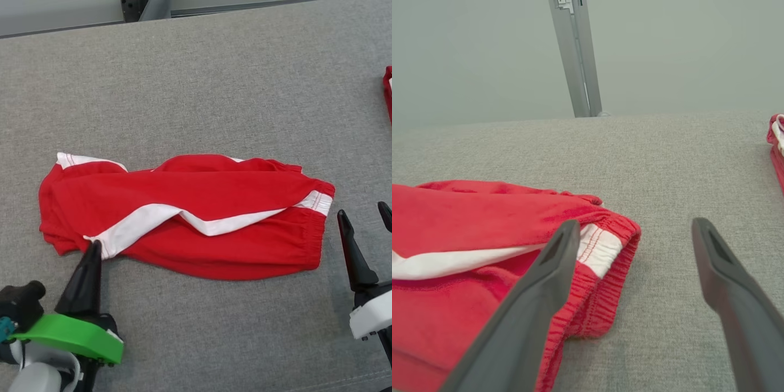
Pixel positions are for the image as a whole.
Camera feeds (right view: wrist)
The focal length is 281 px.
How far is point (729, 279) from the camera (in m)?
0.08
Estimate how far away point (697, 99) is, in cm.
63.6
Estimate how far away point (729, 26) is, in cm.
53.3
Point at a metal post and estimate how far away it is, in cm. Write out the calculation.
Location: (576, 57)
Endpoints: (561, 60), (594, 55)
Span in pixels = √((594 - 561)² + (60 - 55)²) = 33 px
True span ≈ 7.2 cm
Distance from the camera = focal length · true span / span in pixels = 281 · 7.2 / 33 = 61.3 cm
